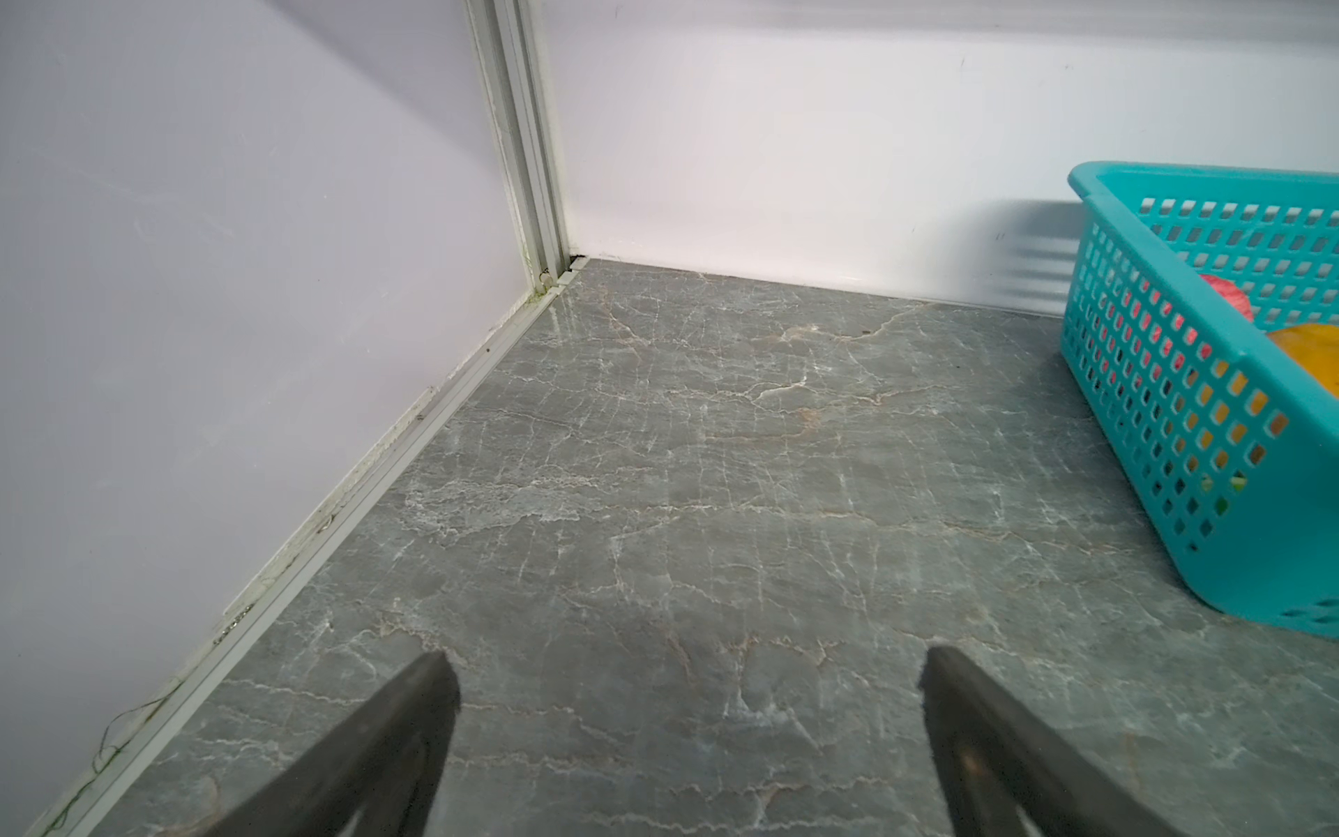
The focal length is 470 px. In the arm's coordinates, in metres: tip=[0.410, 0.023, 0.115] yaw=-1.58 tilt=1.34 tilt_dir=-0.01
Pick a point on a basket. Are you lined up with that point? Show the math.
Basket: at (1174, 405)
Spot straight below the gripper: (677, 817)
Gap right in the image ≈ 0.224 m
Gap up in the image ≈ 0.120 m
Image right, in the arm's axes = (cos(yaw), sin(yaw)) = (cos(-1.58), sin(-1.58)) = (-0.009, -1.000)
Image up, in the arm's axes = (-sin(yaw), cos(yaw)) = (1.000, -0.009)
Move = gap right × image right + gap up × image up = 0.224 × (-0.009, -1.000) + 0.120 × (1.000, -0.009) = (0.118, -0.225) m
New position = tip + move = (0.410, 0.023) + (0.118, -0.225) = (0.528, -0.202) m
Length of the move = √(0.118² + (-0.225)²) = 0.254 m
Lined up (within 0.02 m)? 0.254 ≥ 0.02, so no
